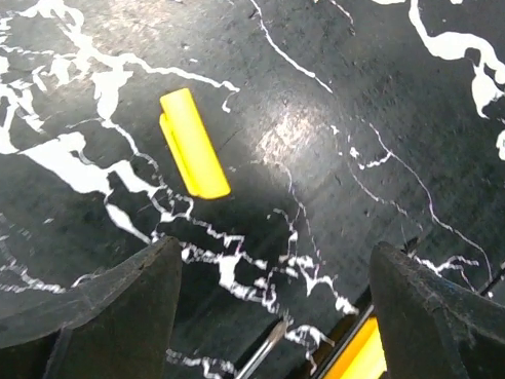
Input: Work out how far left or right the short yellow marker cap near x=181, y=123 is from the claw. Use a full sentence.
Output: To be in line with the short yellow marker cap near x=181, y=123, the fingertips should slide 3.4 centimeters to the left.
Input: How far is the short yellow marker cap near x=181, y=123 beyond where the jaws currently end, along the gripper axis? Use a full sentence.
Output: The forward distance from the fingertips along the gripper's pointing direction to the short yellow marker cap near x=181, y=123 is 4.2 centimeters.
